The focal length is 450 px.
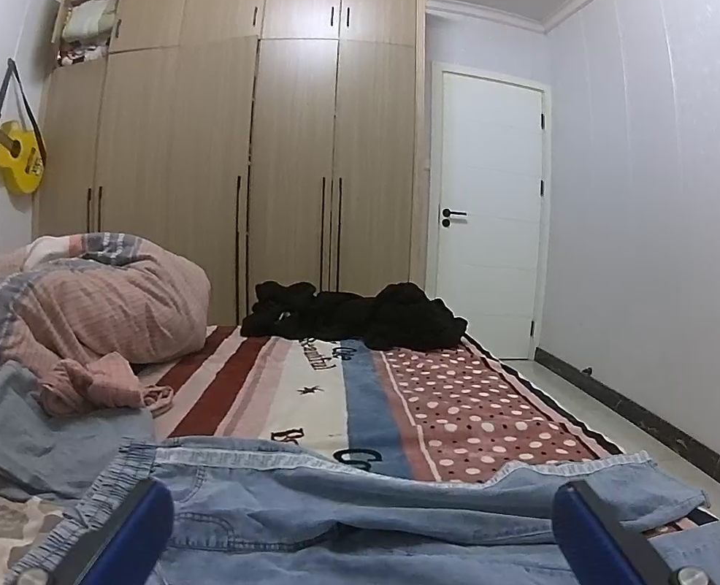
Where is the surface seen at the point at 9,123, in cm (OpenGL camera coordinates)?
(-176.8, 94.4, -164.8)

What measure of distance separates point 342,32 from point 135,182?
1.353m

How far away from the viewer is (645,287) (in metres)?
1.962

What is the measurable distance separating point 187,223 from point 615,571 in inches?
92.22

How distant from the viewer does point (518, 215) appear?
2.984 m

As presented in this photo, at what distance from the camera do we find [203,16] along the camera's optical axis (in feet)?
6.660

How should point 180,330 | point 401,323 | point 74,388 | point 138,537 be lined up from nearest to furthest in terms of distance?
point 138,537, point 74,388, point 180,330, point 401,323

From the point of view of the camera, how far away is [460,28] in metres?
2.760

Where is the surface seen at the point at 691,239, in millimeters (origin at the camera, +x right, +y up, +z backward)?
(1494, 297, -1615)

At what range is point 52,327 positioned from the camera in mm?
656

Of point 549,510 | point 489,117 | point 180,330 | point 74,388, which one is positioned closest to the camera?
point 549,510

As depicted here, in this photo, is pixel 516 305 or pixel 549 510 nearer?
pixel 549 510

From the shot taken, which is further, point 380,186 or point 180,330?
point 380,186

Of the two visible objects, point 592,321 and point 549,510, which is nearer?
point 549,510

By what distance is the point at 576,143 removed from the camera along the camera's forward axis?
2.581 m

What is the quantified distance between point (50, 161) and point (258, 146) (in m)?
1.241

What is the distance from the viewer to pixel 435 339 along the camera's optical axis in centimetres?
120.1

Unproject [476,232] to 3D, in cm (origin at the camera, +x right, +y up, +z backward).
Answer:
(78.9, 42.0, -297.1)

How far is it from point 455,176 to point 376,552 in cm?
280.8

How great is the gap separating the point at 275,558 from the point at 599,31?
120.09 inches

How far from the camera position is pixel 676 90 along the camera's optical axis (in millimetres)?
1605

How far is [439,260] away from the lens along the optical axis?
2.967 metres

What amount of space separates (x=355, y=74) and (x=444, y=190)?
1043 millimetres
